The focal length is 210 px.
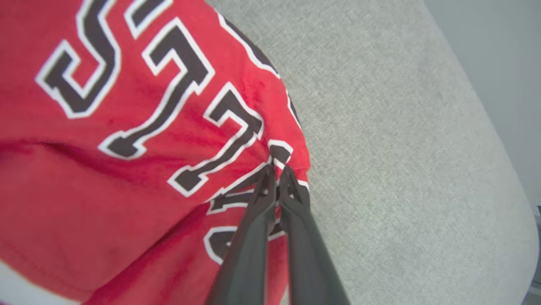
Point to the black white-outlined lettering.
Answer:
[178,76]

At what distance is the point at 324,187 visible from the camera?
0.142 m

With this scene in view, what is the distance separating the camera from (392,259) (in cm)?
16.2

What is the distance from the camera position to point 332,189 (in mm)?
144

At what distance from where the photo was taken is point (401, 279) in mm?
165

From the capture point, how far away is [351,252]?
15.1 centimetres
